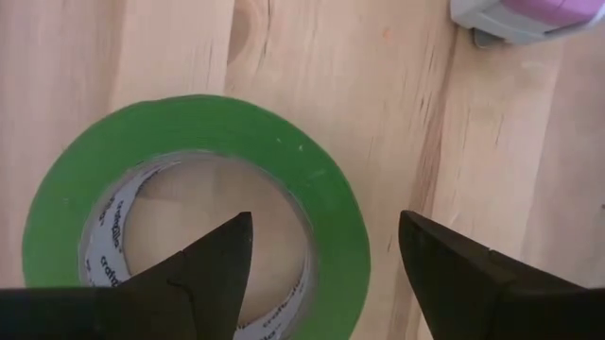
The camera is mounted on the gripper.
With col = 1 - int(2 * x / width), which index would the pink stapler get, column 1 or column 0?
column 0
If I crop a thin strip at a time from the left side, which of the green tape roll or the pink stapler stays in the picture longer?
the pink stapler
Once the picture is rotated 180 degrees, which would have the larger top-origin y pixel value, the green tape roll or the pink stapler?
the pink stapler
